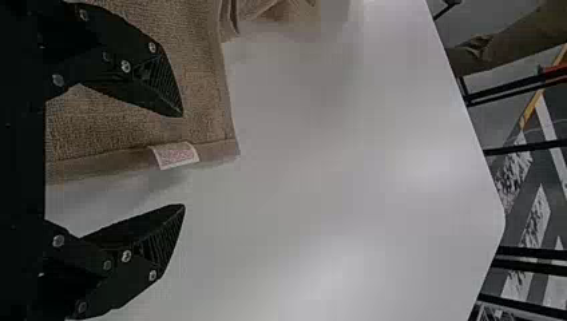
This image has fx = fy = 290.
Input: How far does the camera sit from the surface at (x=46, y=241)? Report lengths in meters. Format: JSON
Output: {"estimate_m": 0.095}
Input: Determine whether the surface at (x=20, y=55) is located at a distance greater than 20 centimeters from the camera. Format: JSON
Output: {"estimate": false}
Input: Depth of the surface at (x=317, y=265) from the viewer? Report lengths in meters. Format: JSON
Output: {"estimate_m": 0.279}
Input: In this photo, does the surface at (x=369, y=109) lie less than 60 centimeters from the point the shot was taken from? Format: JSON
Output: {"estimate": true}
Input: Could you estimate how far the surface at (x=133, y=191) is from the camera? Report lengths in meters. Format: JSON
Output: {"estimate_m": 0.192}
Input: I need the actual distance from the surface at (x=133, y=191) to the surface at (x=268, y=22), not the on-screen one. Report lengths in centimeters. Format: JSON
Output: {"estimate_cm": 20.1}
